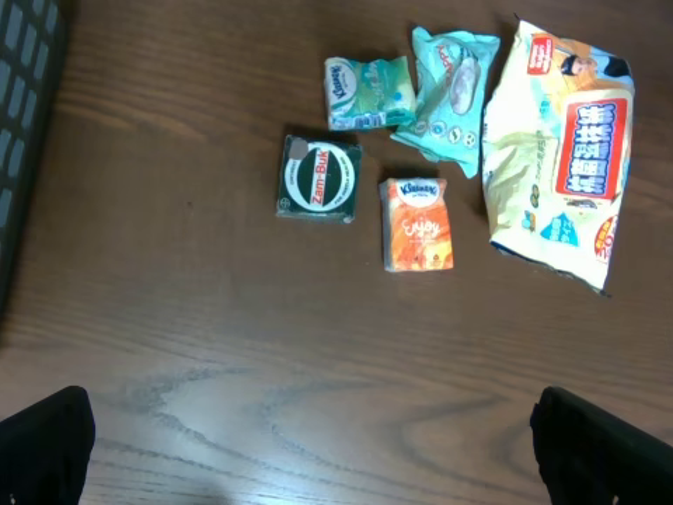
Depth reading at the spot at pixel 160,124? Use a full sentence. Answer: Relative to the camera, the spot at pixel 160,124 sits at a depth of 369 mm.
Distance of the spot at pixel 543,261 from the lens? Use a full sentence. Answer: The spot at pixel 543,261 appears at a camera distance of 355 mm.
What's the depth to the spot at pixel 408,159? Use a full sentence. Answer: From where the picture was taken, the spot at pixel 408,159 is about 399 mm away.
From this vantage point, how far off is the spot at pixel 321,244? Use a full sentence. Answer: The estimated depth of the spot at pixel 321,244 from the camera is 383 mm.
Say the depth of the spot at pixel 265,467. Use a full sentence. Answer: The picture puts the spot at pixel 265,467 at a depth of 363 mm.
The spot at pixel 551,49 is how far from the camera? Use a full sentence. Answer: The distance between the lens and the spot at pixel 551,49 is 360 mm.
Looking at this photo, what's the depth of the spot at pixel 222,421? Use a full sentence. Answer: From the viewpoint of this photo, the spot at pixel 222,421 is 361 mm away.
